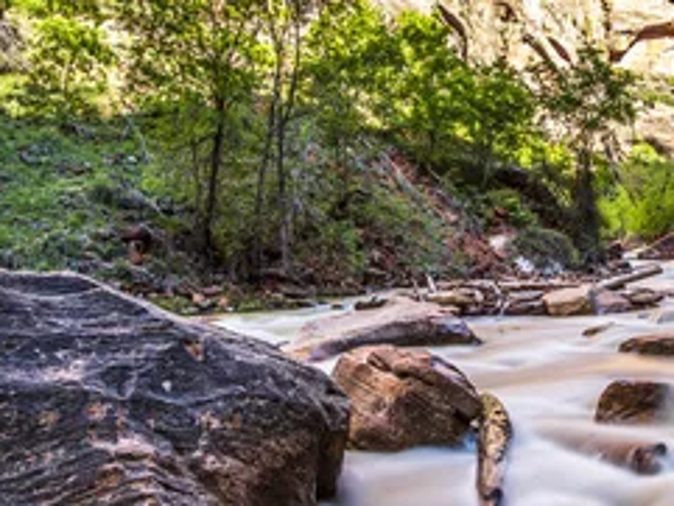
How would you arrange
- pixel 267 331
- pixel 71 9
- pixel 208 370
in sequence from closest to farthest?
pixel 208 370
pixel 267 331
pixel 71 9

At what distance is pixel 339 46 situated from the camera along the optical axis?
1807 centimetres

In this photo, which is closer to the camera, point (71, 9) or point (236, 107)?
point (236, 107)

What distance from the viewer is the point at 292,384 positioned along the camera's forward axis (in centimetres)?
354

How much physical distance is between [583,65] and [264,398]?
2948 cm

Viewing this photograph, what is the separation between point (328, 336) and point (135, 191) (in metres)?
10.3

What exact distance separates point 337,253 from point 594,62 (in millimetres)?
17785

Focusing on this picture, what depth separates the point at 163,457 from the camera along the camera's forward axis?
9.26 ft

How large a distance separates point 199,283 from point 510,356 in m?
7.46

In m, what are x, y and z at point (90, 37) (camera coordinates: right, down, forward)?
(-6.59, -6.02, 21.83)

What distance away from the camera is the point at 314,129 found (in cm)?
1943

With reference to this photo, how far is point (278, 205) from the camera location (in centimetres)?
1612

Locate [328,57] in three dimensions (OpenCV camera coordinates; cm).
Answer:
(-8, -467, 1770)

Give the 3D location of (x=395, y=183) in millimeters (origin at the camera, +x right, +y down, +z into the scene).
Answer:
(1945, -2171, 22674)

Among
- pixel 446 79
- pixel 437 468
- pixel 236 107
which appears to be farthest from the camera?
pixel 446 79

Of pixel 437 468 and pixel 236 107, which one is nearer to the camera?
pixel 437 468

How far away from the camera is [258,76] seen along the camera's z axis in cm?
1550

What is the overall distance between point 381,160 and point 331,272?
8022 millimetres

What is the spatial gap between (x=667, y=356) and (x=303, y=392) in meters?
4.84

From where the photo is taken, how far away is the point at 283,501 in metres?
3.21

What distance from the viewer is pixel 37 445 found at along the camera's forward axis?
2724 mm

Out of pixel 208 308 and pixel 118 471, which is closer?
pixel 118 471

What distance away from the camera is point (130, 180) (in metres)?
17.6
